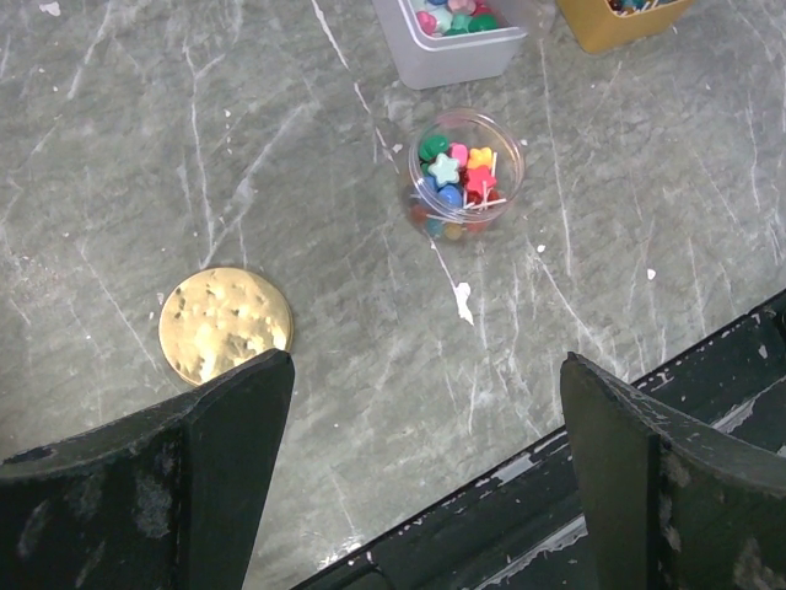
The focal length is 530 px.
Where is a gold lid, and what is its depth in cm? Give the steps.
Pixel: (224, 322)
Endpoints: (161, 343), (283, 295)
Size in pixels = √((283 − 161)² + (343 − 295)²) = 131 px
Physical size ≈ 8.2 cm
Distance from the camera = focal length × physical size ÷ size in pixels = 530 × 8.2 ÷ 131 = 33.2 cm
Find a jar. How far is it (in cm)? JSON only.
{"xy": [448, 220], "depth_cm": 39.3}
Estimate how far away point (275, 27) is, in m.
0.41
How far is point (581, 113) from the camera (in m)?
0.48
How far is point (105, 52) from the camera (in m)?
0.38
